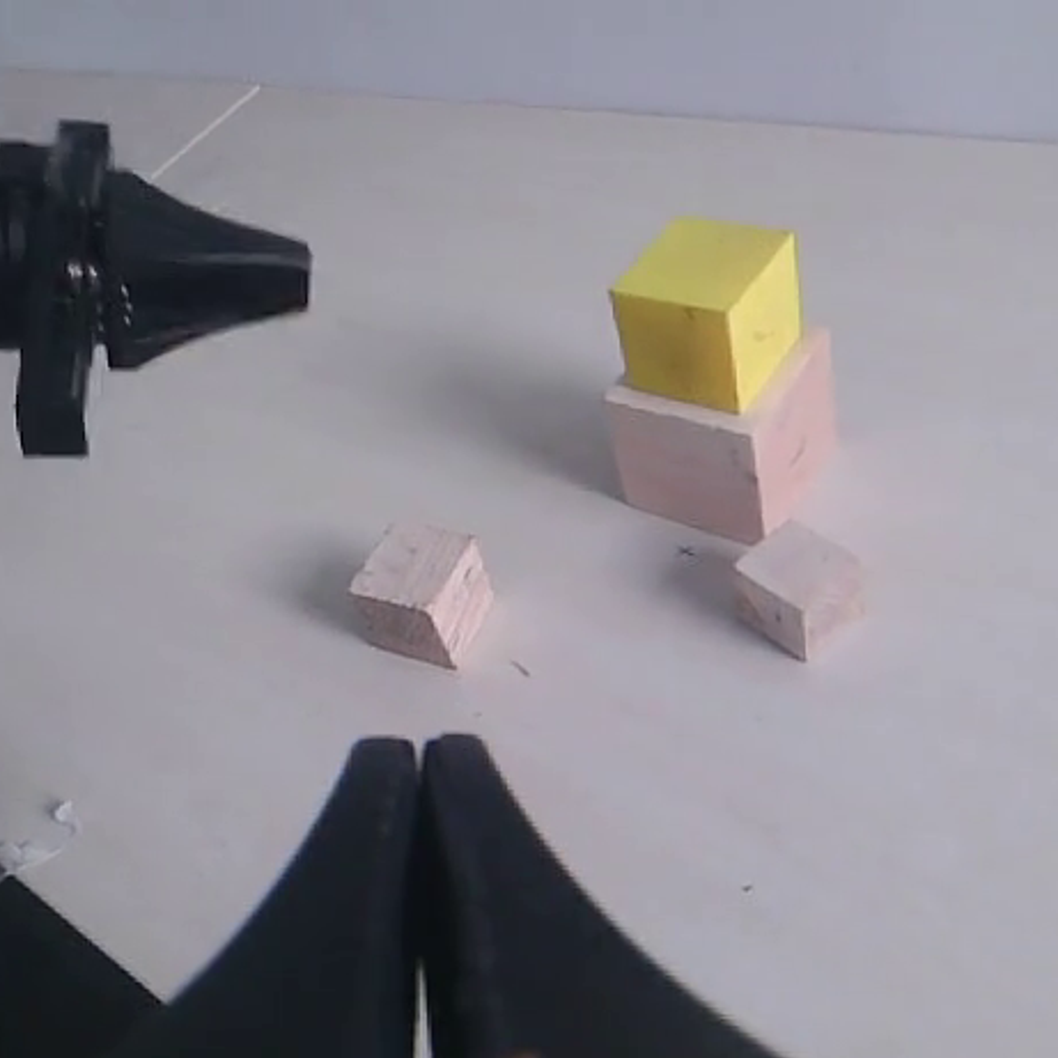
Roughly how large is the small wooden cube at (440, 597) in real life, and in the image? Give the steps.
True size ≈ 7.0 cm
Edge pixels: (361, 571), (487, 613)
Size in the image = √((487 − 361)² + (613 − 571)²) = 133 px
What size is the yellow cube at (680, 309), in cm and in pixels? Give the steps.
True size ≈ 9.1 cm
Edge pixels: (610, 299), (798, 328)
Size in the image = √((798 − 610)² + (328 − 299)²) = 190 px
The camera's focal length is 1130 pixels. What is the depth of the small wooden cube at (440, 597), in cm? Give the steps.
Depth = focal length × true size ÷ size in the image = 1130 × 7.0 ÷ 133 = 59.5 cm
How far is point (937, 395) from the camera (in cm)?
60.1
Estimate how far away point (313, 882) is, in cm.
8.7
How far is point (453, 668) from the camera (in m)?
0.576
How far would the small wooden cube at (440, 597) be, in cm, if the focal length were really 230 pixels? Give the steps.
Depth = focal length × true size ÷ size in the image = 230 × 7.0 ÷ 133 = 12.1 cm
